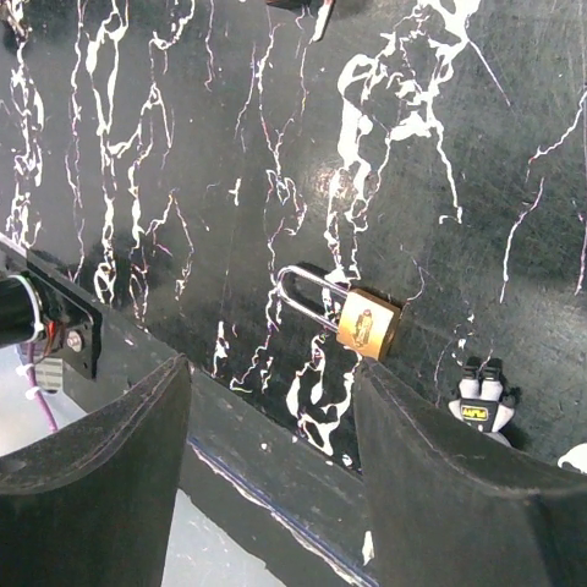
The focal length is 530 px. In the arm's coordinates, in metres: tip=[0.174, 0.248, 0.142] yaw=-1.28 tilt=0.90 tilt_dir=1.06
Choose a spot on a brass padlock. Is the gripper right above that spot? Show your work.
Brass padlock: at (365, 321)
Spot straight below the gripper: (443, 278)
Error right in the picture ≈ -0.034 m
Error up in the picture ≈ -0.025 m
Picture right, in the arm's axes = (cos(yaw), sin(yaw)) = (cos(-1.28), sin(-1.28)) = (0.287, -0.958)
Picture up, in the arm's axes = (-sin(yaw), cos(yaw)) = (0.958, 0.287)
Move = error right · picture right + error up · picture up = -0.034 · (0.287, -0.958) + (-0.025) · (0.958, 0.287) = (-0.034, 0.025) m
Goal = tip + move = (0.174, 0.248) + (-0.034, 0.025) = (0.140, 0.273) m
Length of the move = √((-0.034)² + 0.025²) = 0.042 m
Lined up (within 0.02 m)? 0.042 ≥ 0.02, so no
